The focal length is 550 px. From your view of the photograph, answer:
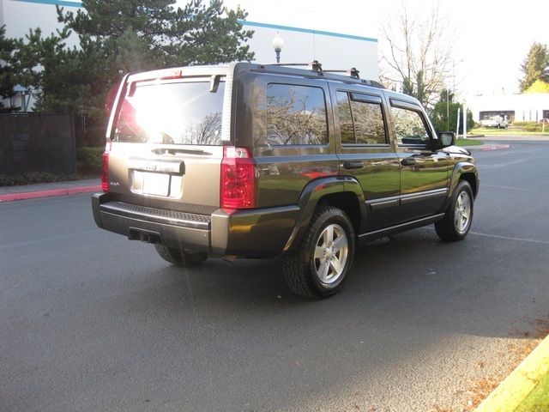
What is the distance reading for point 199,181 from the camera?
14.5ft

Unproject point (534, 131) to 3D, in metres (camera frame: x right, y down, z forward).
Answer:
(28.66, -8.17, 60.38)

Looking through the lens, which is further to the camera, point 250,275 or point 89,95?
point 89,95

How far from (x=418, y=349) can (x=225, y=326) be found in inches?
58.5

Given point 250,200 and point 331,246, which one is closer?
point 250,200

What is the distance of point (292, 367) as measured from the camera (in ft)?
12.0

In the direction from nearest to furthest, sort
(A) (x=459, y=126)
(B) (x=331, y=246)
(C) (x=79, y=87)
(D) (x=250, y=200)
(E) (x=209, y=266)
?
(D) (x=250, y=200) → (B) (x=331, y=246) → (E) (x=209, y=266) → (C) (x=79, y=87) → (A) (x=459, y=126)

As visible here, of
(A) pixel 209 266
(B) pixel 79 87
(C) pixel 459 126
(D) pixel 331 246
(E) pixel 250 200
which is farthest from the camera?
(C) pixel 459 126

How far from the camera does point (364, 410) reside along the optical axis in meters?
3.10

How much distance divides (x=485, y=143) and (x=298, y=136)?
116 ft

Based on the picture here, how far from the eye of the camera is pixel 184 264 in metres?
6.03

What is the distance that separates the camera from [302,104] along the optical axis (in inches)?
191

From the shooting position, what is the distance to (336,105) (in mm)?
5188

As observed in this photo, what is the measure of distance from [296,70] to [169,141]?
128 centimetres

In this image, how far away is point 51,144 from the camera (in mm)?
16734

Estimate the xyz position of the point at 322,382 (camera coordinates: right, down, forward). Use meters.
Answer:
(0.30, 1.11, 3.44)

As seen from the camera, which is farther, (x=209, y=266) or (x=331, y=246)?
(x=209, y=266)

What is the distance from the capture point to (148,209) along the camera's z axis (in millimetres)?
4812

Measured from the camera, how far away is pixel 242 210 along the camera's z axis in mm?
4285

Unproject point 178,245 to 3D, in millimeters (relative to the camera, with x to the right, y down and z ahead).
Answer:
(-788, 329, 4520)

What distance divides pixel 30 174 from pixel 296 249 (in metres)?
13.5

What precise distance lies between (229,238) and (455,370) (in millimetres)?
1863

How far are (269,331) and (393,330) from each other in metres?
0.97
